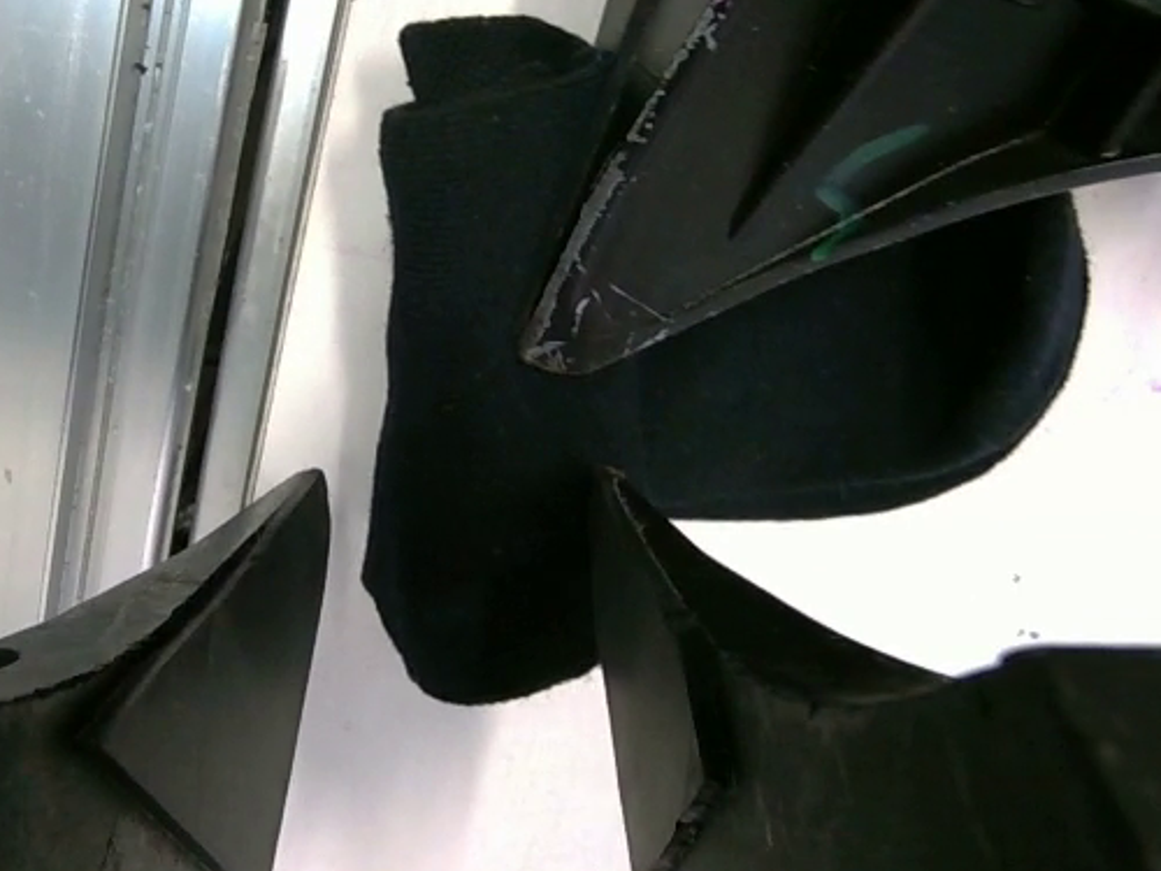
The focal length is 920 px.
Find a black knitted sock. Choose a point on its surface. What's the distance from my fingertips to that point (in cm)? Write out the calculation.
Where the fingertips would meet: at (455, 494), depth: about 14.9 cm
Black knitted sock: at (857, 391), depth: about 17.9 cm
Forward = object depth - fingertip depth = 17.9 - 14.9 = 3.0 cm
Right of the fingertips: about 7.8 cm
Down from the fingertips: about -1.6 cm
Distance = sqrt(forward^2 + right^2 + down^2) = sqrt(3.0^2 + 7.8^2 + (-1.6)^2) = 8.5 cm
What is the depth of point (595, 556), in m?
0.141
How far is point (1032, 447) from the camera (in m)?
0.198
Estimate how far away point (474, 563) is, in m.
0.155
